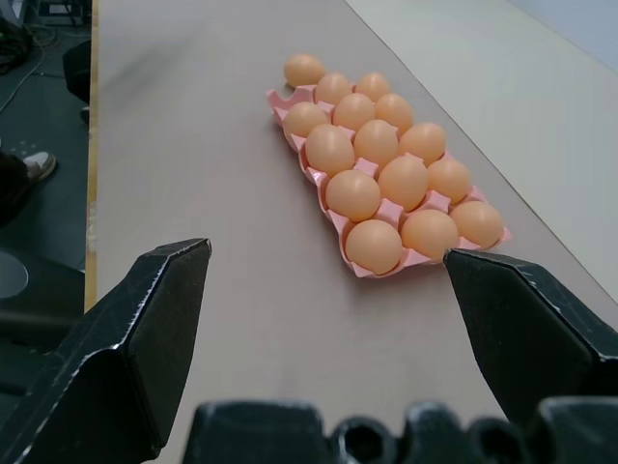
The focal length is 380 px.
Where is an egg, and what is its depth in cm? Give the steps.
Pixel: (374, 246)
Edge pixels: (350, 233), (400, 258)
Size in pixels = sqrt((400 - 350)^2 + (258 - 233)^2) = 56 px
Actual size: about 3.8 cm
Distance = focal length * actual size / size in pixels = 380 * 3.8 / 56 = 25.8 cm
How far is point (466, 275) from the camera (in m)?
0.092
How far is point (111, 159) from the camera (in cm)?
33.3
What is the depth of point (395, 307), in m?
0.266
